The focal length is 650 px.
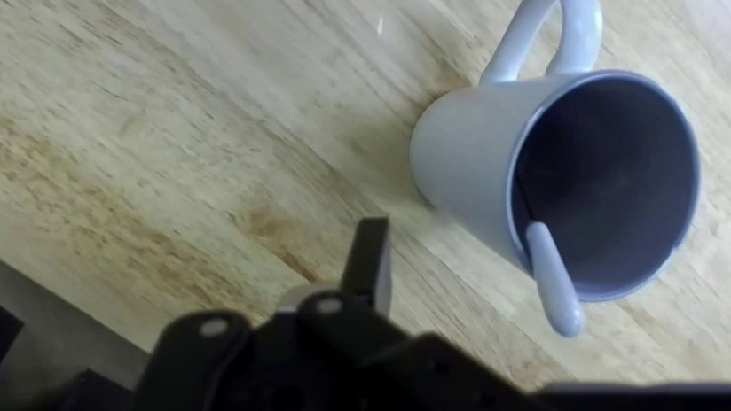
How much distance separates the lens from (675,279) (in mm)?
399

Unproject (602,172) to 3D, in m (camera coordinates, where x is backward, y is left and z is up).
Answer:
(-0.285, -0.108, 0.015)

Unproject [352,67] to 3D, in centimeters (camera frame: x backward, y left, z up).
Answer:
(-32.3, 0.6, 6.9)

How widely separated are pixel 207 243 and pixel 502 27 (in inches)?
7.33

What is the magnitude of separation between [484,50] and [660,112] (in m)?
0.125

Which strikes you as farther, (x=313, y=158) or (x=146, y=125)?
(x=313, y=158)

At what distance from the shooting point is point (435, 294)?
14.09 inches

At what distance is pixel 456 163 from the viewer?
0.876 feet

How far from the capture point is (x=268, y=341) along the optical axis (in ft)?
0.386

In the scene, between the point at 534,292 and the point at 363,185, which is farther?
the point at 534,292

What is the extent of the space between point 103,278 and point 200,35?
11.9cm

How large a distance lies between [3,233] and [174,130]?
81 millimetres

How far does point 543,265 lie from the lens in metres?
0.209

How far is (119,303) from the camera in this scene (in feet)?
1.045

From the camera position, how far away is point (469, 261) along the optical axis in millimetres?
359

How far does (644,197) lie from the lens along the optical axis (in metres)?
0.257

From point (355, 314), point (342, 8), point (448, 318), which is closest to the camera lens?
point (355, 314)

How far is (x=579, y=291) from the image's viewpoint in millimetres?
233

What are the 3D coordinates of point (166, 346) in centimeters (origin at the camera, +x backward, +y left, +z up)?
(-10.9, 3.1, -2.2)

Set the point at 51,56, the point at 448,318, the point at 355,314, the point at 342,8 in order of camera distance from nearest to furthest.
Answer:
the point at 355,314
the point at 51,56
the point at 342,8
the point at 448,318

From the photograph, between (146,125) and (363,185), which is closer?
(146,125)

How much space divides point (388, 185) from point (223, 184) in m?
0.081

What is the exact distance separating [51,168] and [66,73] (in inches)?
1.65
